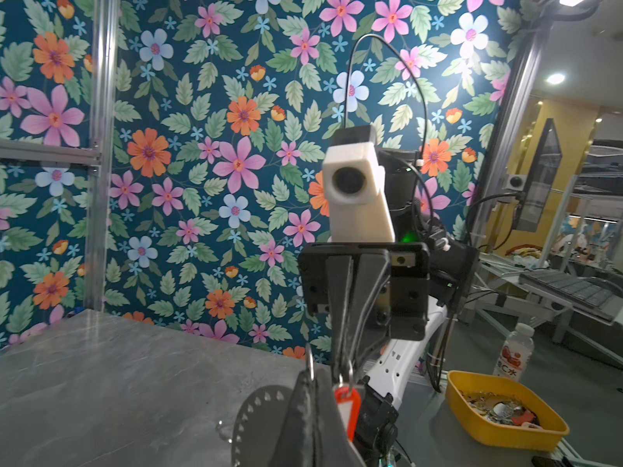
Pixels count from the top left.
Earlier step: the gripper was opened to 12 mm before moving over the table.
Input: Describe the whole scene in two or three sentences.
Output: A robot arm with a white camera-like device and dark gripper parts stands beside a grey surface, in front of a dark teal wall covered in pink, orange and pale blue flowers. To the right are a yellow container of small items and a bottle with a white cap. Further back there is a yellow wall and a brightly lit room.
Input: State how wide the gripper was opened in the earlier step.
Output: The gripper was opened to 12 mm.
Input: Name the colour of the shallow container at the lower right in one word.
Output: Yellow
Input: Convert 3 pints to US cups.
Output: Three US pints equal 6 US cups.
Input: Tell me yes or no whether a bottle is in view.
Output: Yes, there is a bottle.
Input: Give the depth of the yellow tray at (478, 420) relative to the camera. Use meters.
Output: Depth: 0.566 m.
